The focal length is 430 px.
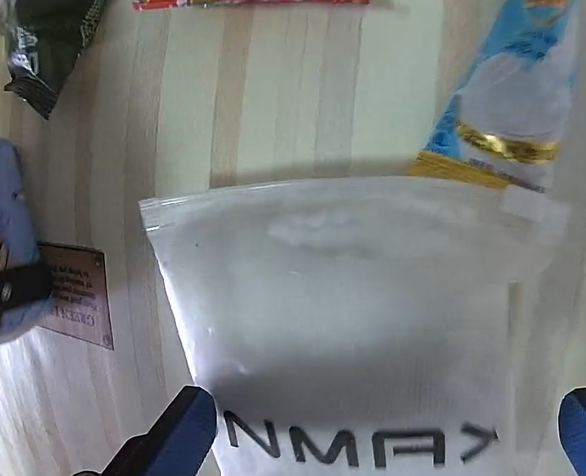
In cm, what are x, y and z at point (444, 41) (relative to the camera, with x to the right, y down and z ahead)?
(4.9, -6.9, 13.3)

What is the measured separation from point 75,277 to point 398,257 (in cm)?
16.4

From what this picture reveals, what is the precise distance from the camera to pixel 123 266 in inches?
7.58

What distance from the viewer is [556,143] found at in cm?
12.3

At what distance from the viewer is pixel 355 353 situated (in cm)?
14.1

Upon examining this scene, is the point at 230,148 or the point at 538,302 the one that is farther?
the point at 230,148

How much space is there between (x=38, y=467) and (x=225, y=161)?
0.295 m

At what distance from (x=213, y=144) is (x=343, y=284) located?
76 mm

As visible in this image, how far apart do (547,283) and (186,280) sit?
0.133 meters

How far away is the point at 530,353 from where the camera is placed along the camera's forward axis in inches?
5.46

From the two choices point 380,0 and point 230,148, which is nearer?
point 380,0

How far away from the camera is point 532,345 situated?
0.138 m

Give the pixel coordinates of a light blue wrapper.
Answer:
[529,3]

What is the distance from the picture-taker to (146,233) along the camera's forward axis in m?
0.185

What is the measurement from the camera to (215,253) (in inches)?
6.13

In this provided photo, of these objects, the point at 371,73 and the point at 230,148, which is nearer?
the point at 371,73

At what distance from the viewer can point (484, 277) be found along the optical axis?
0.434 feet

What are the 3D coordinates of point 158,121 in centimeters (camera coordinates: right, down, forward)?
(-5.9, -4.9, 17.4)
